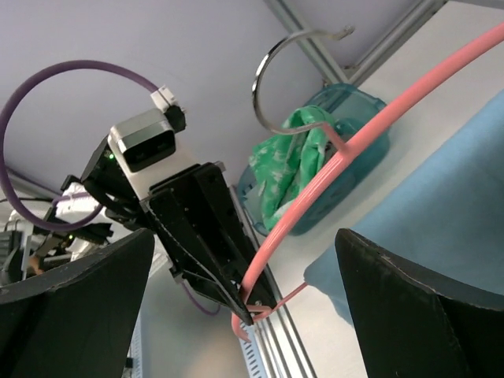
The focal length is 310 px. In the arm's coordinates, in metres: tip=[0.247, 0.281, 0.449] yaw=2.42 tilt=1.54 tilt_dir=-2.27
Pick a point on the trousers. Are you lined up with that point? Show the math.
Trousers: at (441, 204)
Where the gripper would land if lowered vertically: (448, 358)
Offset right in the picture: about 0.078 m, ignoring height (the point only appears left of the landing spot because of the viewpoint)
Offset up in the picture: about 0.066 m
Picture right, in the arm's axes = (cos(yaw), sin(yaw)) = (cos(2.42), sin(2.42)) = (-0.751, 0.661)
Picture up, in the arm's axes = (-sin(yaw), cos(yaw)) = (-0.661, -0.751)
Move = offset right * picture right + offset up * picture up = 0.078 * (-0.751, 0.661) + 0.066 * (-0.661, -0.751) = (-0.102, 0.002) m
New position = tip + move = (0.247, 0.281) + (-0.102, 0.002) = (0.145, 0.283) m
Length of the move = sqrt((-0.102)^2 + 0.002^2) = 0.102 m
Lined up (within 0.02 m)? 0.102 >= 0.02, so no
